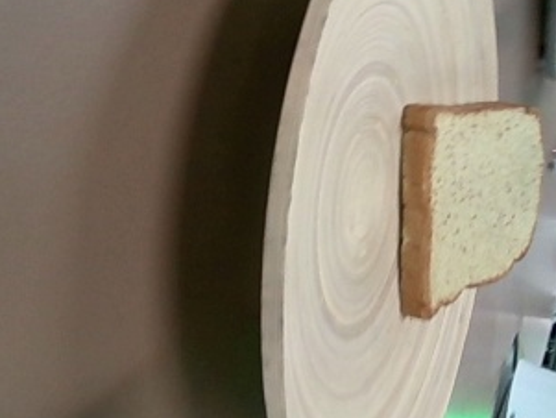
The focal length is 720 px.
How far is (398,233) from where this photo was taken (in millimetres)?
377

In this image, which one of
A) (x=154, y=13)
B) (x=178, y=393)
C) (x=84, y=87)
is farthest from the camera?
(x=178, y=393)

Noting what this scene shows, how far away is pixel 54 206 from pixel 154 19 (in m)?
0.06

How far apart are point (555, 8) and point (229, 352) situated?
0.76 metres

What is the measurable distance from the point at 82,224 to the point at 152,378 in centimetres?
6.0

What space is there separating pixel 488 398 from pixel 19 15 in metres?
0.79

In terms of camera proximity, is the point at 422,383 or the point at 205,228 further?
the point at 422,383

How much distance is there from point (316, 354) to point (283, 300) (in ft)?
0.29

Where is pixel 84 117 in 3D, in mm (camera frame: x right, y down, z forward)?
(-49, -23, 181)

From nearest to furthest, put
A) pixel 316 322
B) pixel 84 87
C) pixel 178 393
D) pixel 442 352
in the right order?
pixel 84 87 → pixel 178 393 → pixel 316 322 → pixel 442 352

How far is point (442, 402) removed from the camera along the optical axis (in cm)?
43.5

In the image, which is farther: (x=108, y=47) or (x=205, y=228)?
(x=205, y=228)

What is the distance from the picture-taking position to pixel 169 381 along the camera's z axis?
0.23 metres

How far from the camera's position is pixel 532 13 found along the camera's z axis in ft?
2.72

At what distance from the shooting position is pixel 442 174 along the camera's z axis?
360 millimetres

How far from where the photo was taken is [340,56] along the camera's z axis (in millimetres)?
272

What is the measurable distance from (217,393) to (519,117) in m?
0.26

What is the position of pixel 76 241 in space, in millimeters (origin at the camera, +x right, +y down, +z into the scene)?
(-51, 8, 184)

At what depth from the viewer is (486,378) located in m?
0.81

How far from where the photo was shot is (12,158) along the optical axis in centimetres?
16.2

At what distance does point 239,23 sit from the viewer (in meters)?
0.24

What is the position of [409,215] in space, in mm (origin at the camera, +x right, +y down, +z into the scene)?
(67, 3, 367)
